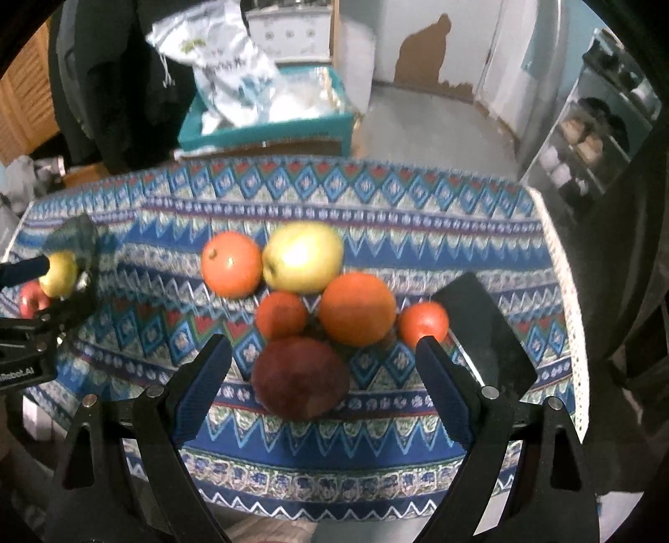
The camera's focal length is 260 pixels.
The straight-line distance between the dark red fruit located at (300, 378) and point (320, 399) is 24 millimetres.
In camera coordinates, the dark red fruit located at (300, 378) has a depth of 164 millimetres.
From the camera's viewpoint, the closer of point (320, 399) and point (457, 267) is point (320, 399).
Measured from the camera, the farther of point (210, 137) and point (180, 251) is point (210, 137).
